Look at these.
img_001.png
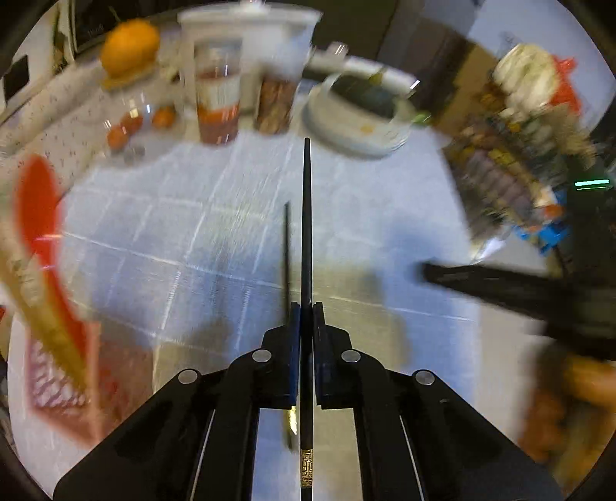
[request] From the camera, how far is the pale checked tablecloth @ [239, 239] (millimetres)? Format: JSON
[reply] {"answer_mm": 231}
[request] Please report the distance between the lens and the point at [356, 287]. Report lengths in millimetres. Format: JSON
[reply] {"answer_mm": 233}
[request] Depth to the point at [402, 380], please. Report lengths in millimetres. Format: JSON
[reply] {"answer_mm": 69}
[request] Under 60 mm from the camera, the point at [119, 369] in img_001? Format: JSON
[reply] {"answer": false}
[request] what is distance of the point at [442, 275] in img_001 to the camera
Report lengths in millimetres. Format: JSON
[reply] {"answer_mm": 139}
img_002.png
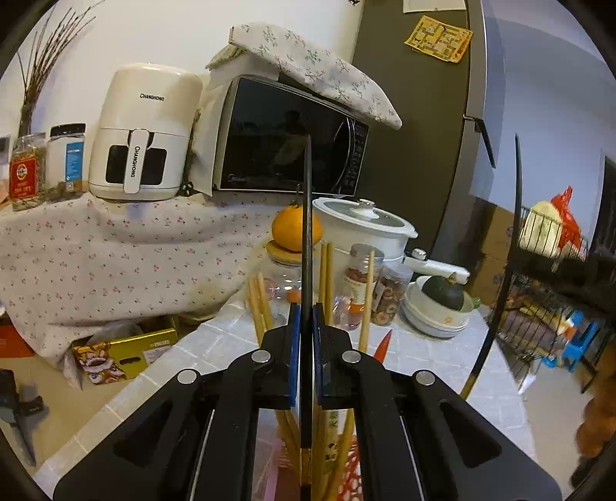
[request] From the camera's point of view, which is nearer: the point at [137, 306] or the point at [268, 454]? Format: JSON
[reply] {"answer": "point at [268, 454]"}
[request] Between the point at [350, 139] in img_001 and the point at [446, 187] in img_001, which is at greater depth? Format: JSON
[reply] {"answer": "point at [446, 187] in img_001"}
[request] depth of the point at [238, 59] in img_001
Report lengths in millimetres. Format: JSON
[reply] {"answer_mm": 192}
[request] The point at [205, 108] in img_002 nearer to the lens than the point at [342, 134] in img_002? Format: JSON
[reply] {"answer": true}
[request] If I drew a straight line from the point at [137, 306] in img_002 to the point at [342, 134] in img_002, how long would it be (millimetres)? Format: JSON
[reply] {"answer_mm": 665}
